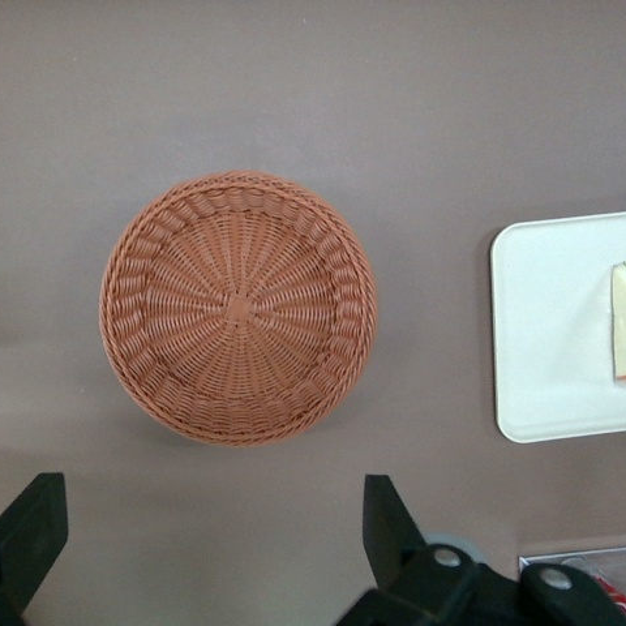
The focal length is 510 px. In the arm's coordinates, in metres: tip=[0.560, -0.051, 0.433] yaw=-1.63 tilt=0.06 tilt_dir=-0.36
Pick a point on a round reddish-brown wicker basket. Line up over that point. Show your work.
Round reddish-brown wicker basket: pixel (240, 312)
Spot straight below the gripper: (237, 325)
Error right in the image ~ 0.004 m
Error up in the image ~ 0.016 m
Image right, in the arm's axes = (cos(yaw), sin(yaw)) = (cos(-1.63), sin(-1.63)) = (-0.059, -0.998)
Image up, in the arm's axes = (-sin(yaw), cos(yaw)) = (0.998, -0.059)
Move = error right * image right + error up * image up = 0.004 * (-0.059, -0.998) + 0.016 * (0.998, -0.059) = (0.016, -0.005) m
Target = tip + move = (0.560, -0.051) + (0.016, -0.005) = (0.576, -0.056) m
Distance to move = sqrt(0.016**2 + (-0.005)**2) = 0.017 m
Lined up before moving (within 0.02 m)? 0.017 < 0.02, so yes
